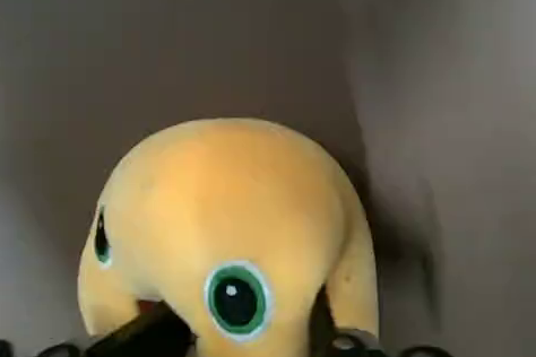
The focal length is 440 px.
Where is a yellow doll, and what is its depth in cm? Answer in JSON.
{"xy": [227, 219], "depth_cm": 12.6}
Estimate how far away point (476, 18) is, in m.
0.15
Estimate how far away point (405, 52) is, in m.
0.16
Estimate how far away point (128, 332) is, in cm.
11.2
